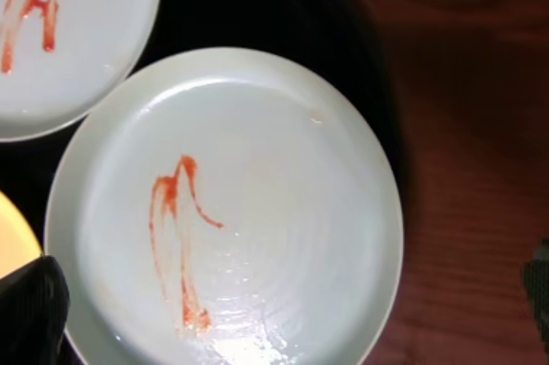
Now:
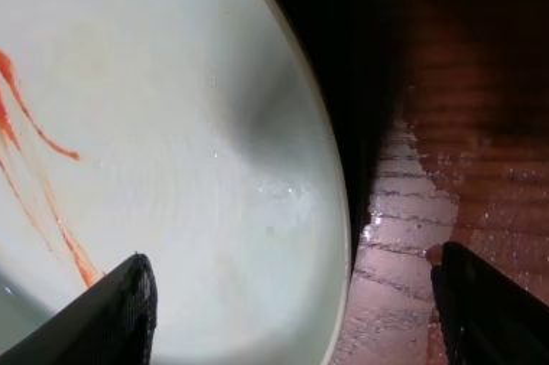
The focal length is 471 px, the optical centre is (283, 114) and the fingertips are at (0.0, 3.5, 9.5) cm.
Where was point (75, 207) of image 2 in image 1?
[201, 259]
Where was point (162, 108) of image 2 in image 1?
[295, 213]
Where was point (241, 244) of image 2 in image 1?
[316, 288]
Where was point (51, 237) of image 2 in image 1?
[169, 283]
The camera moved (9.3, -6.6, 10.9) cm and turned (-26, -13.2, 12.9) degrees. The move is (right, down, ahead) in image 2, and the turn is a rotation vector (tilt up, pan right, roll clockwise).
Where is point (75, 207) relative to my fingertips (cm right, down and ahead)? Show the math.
In image 1: (201, 259)
Lens distortion: small
Without the rotation = (201, 259) rotated by (26, 13.2, -12.9) degrees = (321, 43)
Parallax in x = 321 - 75 = 246 px
Pixels from centre = 321 - 283 = 38 px
Depth = (focal length · move right - pixels from centre · move ahead) / parallax = (471 · 9.3 - 38 · 10.9) / 246 = (4380.3 - 414.2) / 246 = 3966.1 / 246 = 16.1 cm
Right of the camera = (x - centre x) · depth / focal length = (75 - 283) · 16.1 / 471 = -7.1 cm
Down from the camera = (y - centre y) · depth / focal length = (207 - 114) · 16.1 / 471 = 3.2 cm
Offset = (right, down, depth) - fingertips = (-7.1, 3.2, 16.1) - (0.0, 3.5, 9.5) = (-7.1, -0.3, 6.6) cm
Between the fingers? no
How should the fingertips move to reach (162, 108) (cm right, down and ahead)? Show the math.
In image 1: (295, 213)
Lens distortion: small
Without the rotation = (295, 213) rotated by (26, 13.2, -12.9) degrees = (406, -23)
Parallax in x = 406 - 162 = 244 px
Pixels from centre = 406 - 283 = 123 px
Depth = (focal length · move right - pixels from centre · move ahead) / parallax = (471 · 9.3 - 123 · 10.9) / 244 = (4380.3 - 1340.7) / 244 = 3039.6 / 244 = 12.5 cm
Right of the camera = (x - centre x) · depth / focal length = (162 - 283) · 12.5 / 471 = -3.2 cm
Down from the camera = (y - centre y) · depth / focal length = (108 - 114) · 12.5 / 471 = -0.2 cm
Offset = (right, down, depth) - fingertips = (-3.2, -0.2, 12.5) - (0.0, 3.5, 9.5) = (-3.2, -3.7, 3.0) cm
Between the fingers? no
